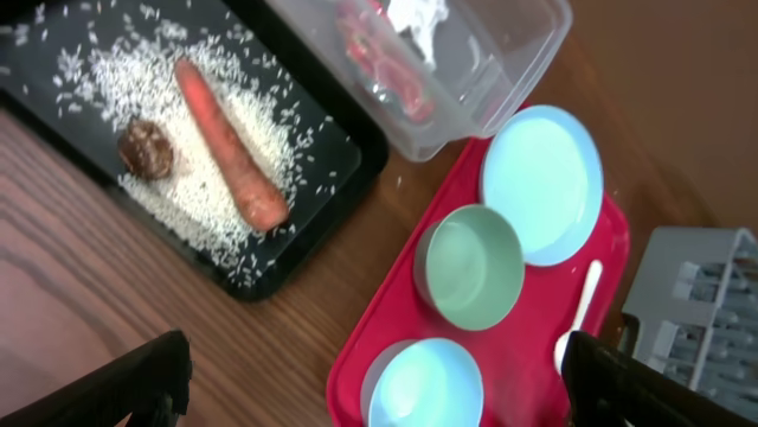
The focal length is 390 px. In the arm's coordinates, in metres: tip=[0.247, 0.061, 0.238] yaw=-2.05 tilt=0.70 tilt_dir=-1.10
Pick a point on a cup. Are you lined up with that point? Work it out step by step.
Cup: at (469, 259)
Where the gripper would land if lowered straight down: (246, 281)
Gap right in the picture ≈ 0.226 m
Gap up in the picture ≈ 0.018 m
Picture right, in the arm's axes = (cos(yaw), sin(yaw)) = (cos(-2.05), sin(-2.05)) = (-0.461, -0.887)
Picture up, in the arm's axes = (-sin(yaw), cos(yaw)) = (0.887, -0.461)
Move = gap right × picture right + gap up × picture up = 0.226 × (-0.461, -0.887) + 0.018 × (0.887, -0.461) = (-0.088, -0.209) m
Goal = tip + move = (0.247, 0.061) + (-0.088, -0.209) = (0.159, -0.148) m
Length of the move = √((-0.088)² + (-0.209)²) = 0.227 m
Lined up (within 0.02 m)? 0.227 ≥ 0.02, so no
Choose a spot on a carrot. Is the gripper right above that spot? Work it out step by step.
Carrot: at (258, 199)
Where the gripper would land if lowered straight down: (246, 281)
Gap right in the picture ≈ 0.002 m
Gap up in the picture ≈ 0.064 m
Picture right, in the arm's axes = (cos(yaw), sin(yaw)) = (cos(-2.05), sin(-2.05)) = (-0.461, -0.887)
Picture up, in the arm's axes = (-sin(yaw), cos(yaw)) = (0.887, -0.461)
Move = gap right × picture right + gap up × picture up = 0.002 × (-0.461, -0.887) + 0.064 × (0.887, -0.461) = (0.056, -0.031) m
Goal = tip + move = (0.247, 0.061) + (0.056, -0.031) = (0.303, 0.030) m
Length of the move = √(0.056² + (-0.031)²) = 0.064 m
Lined up (within 0.02 m)? 0.064 ≥ 0.02, so no
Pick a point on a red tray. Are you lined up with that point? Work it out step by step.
Red tray: at (512, 348)
Where the gripper would land if lowered straight down: (246, 281)
Gap right in the picture ≈ 0.295 m
Gap up in the picture ≈ -0.084 m
Picture right, in the arm's axes = (cos(yaw), sin(yaw)) = (cos(-2.05), sin(-2.05)) = (-0.461, -0.887)
Picture up, in the arm's axes = (-sin(yaw), cos(yaw)) = (0.887, -0.461)
Move = gap right × picture right + gap up × picture up = 0.295 × (-0.461, -0.887) + (-0.084) × (0.887, -0.461) = (-0.211, -0.223) m
Goal = tip + move = (0.247, 0.061) + (-0.211, -0.223) = (0.036, -0.162) m
Length of the move = √((-0.211)² + (-0.223)²) = 0.307 m
Lined up (within 0.02 m)? 0.307 ≥ 0.02, so no
